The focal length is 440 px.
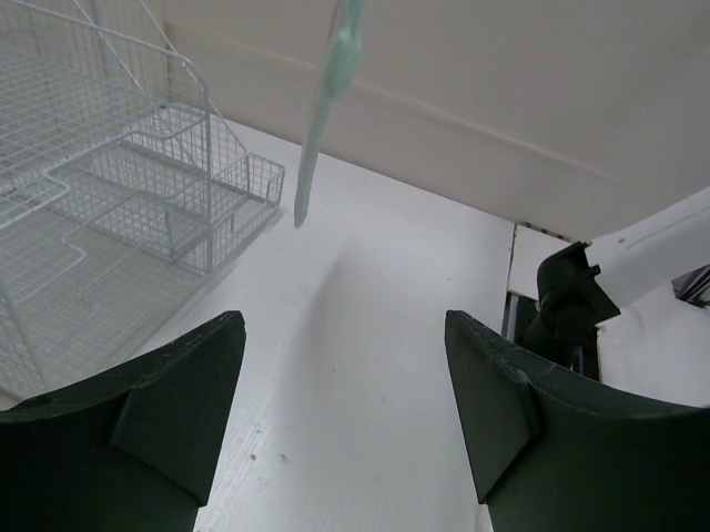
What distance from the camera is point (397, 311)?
555mm

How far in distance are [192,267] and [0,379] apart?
0.22 m

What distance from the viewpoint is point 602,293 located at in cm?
43.0

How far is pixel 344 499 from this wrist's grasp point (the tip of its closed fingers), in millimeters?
289

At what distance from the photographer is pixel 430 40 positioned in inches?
25.86

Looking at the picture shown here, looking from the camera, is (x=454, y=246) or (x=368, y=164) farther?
(x=368, y=164)

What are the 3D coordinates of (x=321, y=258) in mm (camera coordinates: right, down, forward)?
(-51, -19, 600)

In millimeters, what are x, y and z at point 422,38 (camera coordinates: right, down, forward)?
(98, -359, 660)

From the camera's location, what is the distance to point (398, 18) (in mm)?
655

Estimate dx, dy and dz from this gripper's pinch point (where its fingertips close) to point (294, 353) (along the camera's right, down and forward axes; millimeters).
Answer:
(-64, 72, 327)

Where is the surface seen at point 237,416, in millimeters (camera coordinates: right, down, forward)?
(-114, 137, 411)

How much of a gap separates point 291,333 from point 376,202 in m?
0.32

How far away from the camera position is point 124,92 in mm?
694

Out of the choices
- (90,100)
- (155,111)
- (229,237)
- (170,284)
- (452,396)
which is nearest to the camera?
(452,396)

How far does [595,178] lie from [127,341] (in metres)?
0.70

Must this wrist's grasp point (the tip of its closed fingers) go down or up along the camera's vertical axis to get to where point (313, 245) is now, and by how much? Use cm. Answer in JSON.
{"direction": "up", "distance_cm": 5.4}

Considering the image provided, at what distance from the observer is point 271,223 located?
635 millimetres

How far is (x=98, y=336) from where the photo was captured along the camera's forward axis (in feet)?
1.46

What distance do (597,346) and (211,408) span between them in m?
0.59

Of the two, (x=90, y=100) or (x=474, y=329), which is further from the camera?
(x=90, y=100)

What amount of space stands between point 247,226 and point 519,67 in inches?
18.24

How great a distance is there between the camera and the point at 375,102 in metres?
0.74

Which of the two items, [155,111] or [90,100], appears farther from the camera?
[155,111]

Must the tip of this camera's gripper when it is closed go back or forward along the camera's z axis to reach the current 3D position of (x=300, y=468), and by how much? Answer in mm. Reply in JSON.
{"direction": "forward", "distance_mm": 237}

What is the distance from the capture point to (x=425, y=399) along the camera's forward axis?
46.7cm

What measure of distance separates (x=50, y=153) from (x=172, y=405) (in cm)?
71.3

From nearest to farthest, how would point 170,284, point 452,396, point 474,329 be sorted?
point 474,329
point 452,396
point 170,284
